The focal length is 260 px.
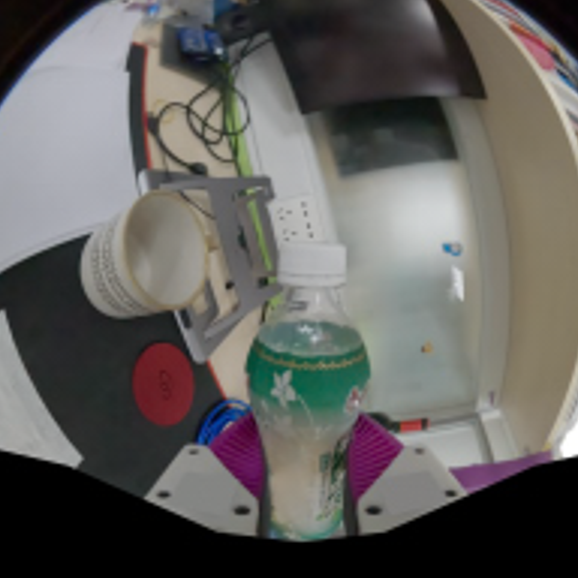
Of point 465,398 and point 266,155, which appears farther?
point 465,398

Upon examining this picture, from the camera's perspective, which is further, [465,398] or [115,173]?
[465,398]

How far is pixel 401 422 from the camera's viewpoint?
0.453m

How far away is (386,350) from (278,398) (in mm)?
451

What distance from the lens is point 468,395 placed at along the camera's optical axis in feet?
1.482

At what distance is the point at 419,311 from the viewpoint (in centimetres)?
44.9

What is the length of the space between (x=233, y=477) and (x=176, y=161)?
0.339m

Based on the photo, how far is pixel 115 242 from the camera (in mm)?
133

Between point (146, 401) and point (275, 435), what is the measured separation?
0.174 meters

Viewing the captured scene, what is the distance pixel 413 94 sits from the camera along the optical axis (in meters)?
0.278

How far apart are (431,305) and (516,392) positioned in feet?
0.855

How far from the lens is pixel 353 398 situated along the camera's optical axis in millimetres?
96

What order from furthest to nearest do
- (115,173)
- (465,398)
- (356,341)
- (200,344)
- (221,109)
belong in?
(465,398) → (221,109) → (200,344) → (115,173) → (356,341)

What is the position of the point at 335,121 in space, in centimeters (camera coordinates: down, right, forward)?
(-30.2, 7.9, 39.8)

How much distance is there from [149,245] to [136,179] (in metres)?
0.082

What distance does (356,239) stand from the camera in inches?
17.81

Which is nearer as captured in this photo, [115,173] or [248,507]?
[248,507]

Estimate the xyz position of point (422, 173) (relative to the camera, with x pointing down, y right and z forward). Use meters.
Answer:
(-0.204, 0.227, 0.380)

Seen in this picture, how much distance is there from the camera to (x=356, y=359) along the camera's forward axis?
0.098 m

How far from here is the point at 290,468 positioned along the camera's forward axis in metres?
0.105

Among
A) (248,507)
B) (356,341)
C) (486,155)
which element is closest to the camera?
(248,507)

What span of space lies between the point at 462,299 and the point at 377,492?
0.459 meters

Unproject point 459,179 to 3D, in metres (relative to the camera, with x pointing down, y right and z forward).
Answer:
(-0.197, 0.292, 0.358)
